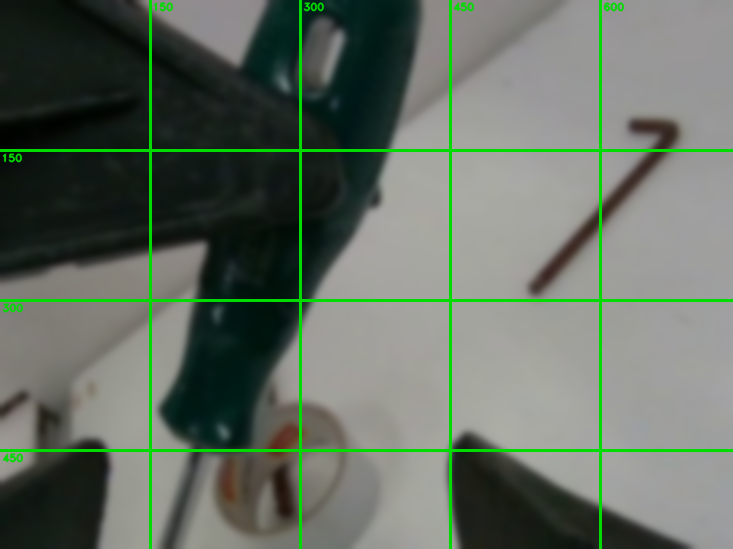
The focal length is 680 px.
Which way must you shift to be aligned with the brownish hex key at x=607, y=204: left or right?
right

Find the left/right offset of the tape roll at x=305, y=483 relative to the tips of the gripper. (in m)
right: 0.010

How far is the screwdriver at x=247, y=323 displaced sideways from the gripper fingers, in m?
left: 0.005

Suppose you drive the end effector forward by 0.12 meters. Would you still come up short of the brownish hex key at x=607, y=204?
yes

